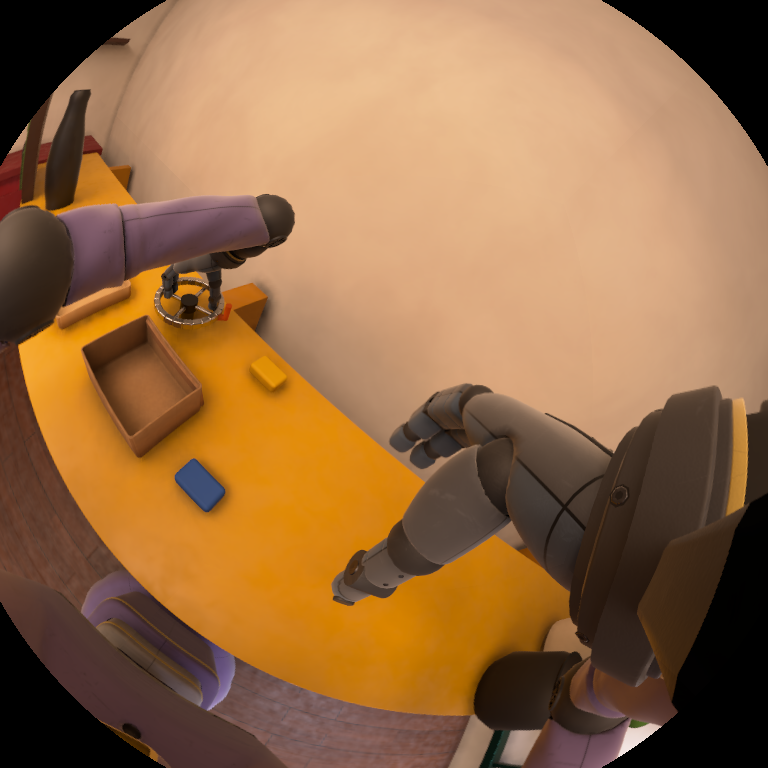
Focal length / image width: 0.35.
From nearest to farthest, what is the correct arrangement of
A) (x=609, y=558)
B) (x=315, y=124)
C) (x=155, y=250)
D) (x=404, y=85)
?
(x=609, y=558) < (x=155, y=250) < (x=404, y=85) < (x=315, y=124)

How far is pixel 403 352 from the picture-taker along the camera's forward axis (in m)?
0.592

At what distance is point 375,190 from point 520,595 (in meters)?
0.946

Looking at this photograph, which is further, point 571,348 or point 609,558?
point 571,348

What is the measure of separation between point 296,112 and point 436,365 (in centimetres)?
71.2

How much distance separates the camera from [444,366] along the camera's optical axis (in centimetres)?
57.3

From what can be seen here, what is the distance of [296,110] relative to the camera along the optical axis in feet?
1.189

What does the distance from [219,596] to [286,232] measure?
442mm

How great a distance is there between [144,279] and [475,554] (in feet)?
2.862

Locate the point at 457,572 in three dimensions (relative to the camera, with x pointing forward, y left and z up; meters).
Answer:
(0.393, -0.136, -0.349)

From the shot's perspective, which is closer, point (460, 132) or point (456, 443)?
point (456, 443)

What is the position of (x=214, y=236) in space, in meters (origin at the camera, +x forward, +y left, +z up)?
(0.196, 0.167, 0.145)

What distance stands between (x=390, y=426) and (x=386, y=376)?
15.2 centimetres

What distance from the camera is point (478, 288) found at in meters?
0.467

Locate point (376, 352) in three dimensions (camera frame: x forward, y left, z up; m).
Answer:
(0.617, 0.017, 0.073)

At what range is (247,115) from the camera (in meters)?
0.384

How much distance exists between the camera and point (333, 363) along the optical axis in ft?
2.223

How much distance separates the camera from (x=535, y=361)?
49.0 centimetres

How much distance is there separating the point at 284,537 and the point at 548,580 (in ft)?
2.406

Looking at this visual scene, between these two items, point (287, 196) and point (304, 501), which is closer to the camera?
point (304, 501)

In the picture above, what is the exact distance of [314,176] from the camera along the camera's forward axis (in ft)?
1.473

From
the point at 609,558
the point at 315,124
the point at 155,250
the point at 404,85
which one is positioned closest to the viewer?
the point at 609,558

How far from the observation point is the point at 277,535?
0.928ft
